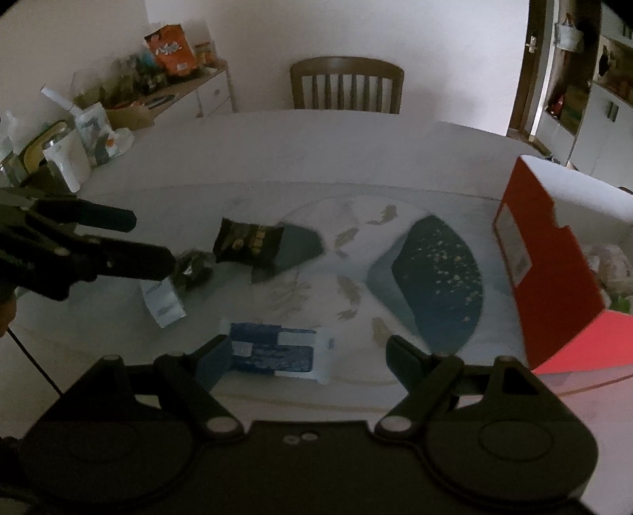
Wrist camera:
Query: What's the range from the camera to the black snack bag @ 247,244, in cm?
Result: Somewhere near 28.6 cm.
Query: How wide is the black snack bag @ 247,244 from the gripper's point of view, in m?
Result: Probably around 0.041 m.
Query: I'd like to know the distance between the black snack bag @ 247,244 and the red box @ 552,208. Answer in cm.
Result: I get 29.7 cm.
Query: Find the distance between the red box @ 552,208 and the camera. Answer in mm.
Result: 196 mm.
